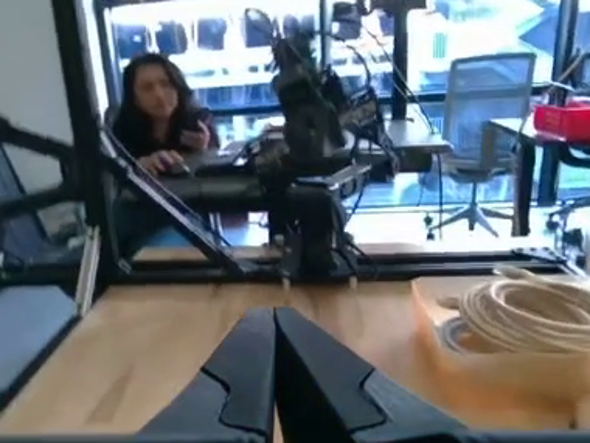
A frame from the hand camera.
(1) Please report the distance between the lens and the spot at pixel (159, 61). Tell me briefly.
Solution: In camera coordinates, the spot at pixel (159, 61) has a depth of 1.735 m.
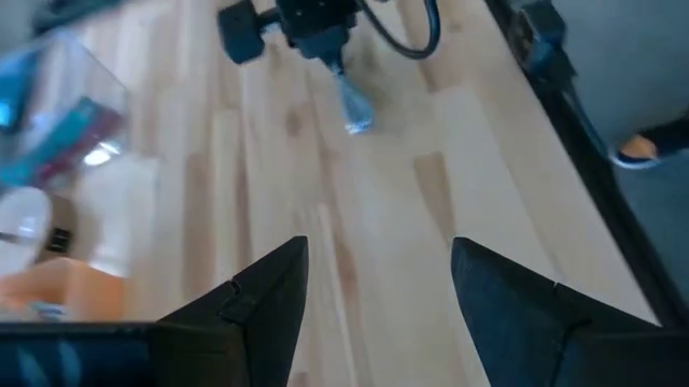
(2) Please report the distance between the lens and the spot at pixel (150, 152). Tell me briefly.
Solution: In camera coordinates, the spot at pixel (150, 152) has a depth of 0.467 m.
